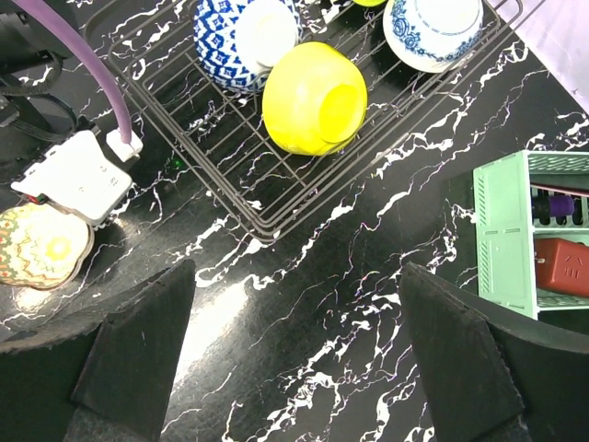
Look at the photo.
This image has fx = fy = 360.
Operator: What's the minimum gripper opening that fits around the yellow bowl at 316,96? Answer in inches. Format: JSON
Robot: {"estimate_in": 3.9}
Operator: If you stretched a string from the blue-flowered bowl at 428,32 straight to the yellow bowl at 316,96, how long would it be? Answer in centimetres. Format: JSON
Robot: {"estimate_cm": 17.3}
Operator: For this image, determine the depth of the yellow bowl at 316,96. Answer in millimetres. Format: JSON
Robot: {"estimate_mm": 324}
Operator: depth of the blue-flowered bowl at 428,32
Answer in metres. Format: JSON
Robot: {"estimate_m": 0.393}
